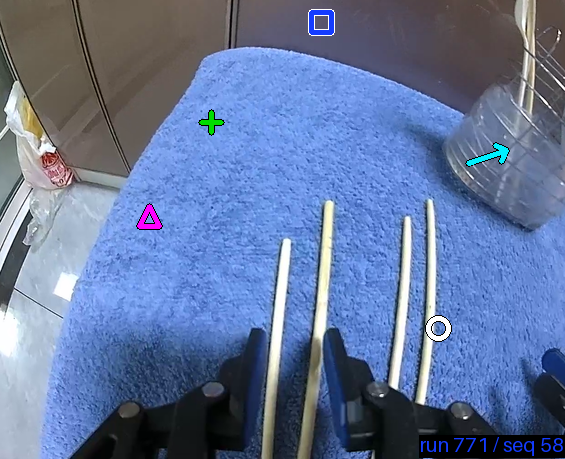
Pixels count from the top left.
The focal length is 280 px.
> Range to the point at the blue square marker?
246 millimetres
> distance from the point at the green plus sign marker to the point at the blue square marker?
180 millimetres
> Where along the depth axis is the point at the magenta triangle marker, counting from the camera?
158 millimetres
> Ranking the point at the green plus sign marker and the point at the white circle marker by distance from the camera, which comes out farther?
The point at the green plus sign marker
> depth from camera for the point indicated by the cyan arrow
156 millimetres
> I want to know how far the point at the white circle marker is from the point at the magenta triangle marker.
191 millimetres
